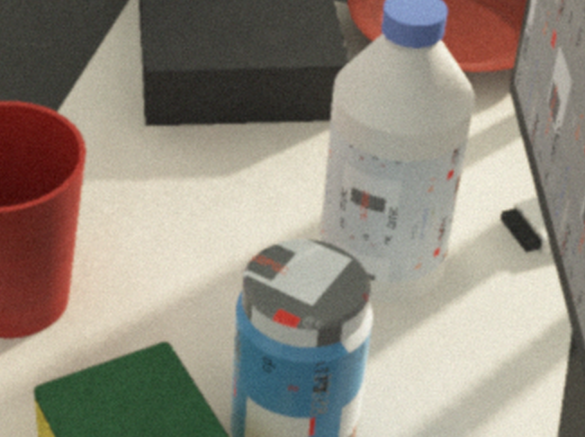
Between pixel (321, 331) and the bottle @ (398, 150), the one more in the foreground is pixel (321, 331).
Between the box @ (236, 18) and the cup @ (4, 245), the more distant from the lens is the box.
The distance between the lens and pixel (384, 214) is 70.1 cm.
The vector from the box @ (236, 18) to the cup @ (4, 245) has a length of 27.5 cm.
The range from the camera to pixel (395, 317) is 73.5 cm.
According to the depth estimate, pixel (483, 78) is 90.1 cm from the camera.
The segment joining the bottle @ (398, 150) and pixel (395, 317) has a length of 10.6 cm.
